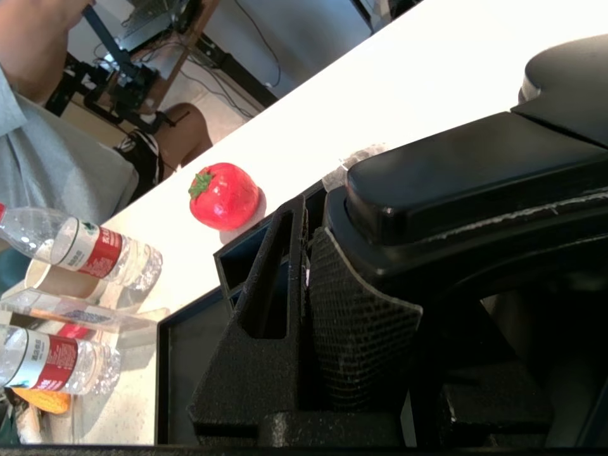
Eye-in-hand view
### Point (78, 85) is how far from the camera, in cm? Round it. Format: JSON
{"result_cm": 140}

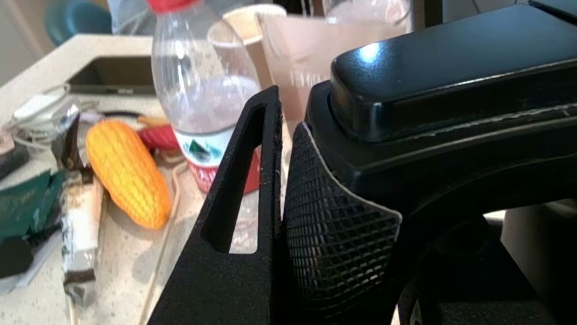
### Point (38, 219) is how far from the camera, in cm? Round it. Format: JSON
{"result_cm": 41}

